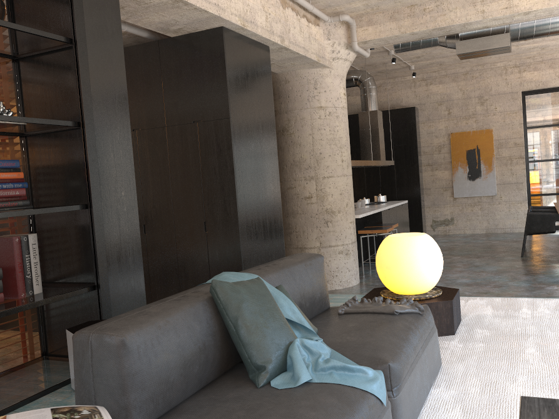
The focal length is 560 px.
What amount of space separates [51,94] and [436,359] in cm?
287

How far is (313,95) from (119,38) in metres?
4.08

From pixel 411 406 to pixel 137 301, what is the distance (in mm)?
2113

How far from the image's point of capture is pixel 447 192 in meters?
13.0

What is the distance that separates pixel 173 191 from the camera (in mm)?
5500

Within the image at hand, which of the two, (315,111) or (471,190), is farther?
(471,190)

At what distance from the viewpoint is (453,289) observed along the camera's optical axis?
3.93m

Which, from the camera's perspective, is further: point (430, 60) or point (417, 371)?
point (430, 60)

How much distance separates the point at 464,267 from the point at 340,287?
218cm

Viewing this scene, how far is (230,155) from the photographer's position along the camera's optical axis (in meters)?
5.20

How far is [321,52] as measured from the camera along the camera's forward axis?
715cm

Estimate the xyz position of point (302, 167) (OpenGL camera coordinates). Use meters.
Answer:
(0.31, 0.58, -7.58)

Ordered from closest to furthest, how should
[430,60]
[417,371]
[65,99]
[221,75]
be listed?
[417,371] < [65,99] < [221,75] < [430,60]

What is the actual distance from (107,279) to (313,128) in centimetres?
455

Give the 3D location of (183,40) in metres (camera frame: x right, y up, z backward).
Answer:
(-0.92, 1.62, -5.32)

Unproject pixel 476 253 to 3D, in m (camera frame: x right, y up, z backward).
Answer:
(3.50, -0.78, -9.84)

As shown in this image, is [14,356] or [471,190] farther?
[471,190]

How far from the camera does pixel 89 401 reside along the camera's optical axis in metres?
1.69

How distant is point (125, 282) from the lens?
3.69 m

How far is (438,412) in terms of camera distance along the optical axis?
98.0 inches

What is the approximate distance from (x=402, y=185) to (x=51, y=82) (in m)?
10.3

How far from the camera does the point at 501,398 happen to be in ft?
8.46

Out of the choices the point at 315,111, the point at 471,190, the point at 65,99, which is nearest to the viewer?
the point at 65,99
